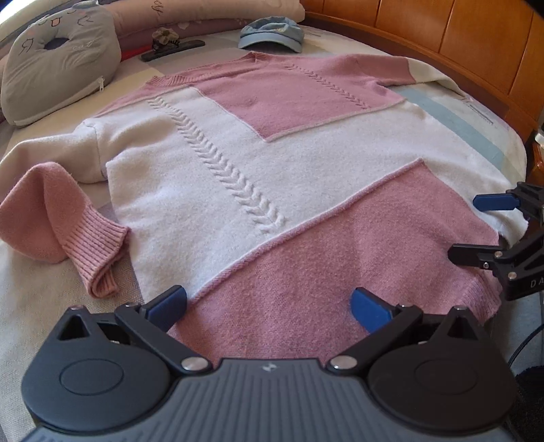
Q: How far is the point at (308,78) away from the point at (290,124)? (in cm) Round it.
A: 15
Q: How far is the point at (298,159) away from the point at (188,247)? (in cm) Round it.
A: 12
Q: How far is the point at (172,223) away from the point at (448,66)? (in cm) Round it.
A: 84
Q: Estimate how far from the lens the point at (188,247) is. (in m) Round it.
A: 0.17
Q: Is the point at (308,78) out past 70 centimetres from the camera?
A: no
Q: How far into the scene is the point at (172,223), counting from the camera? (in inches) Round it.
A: 7
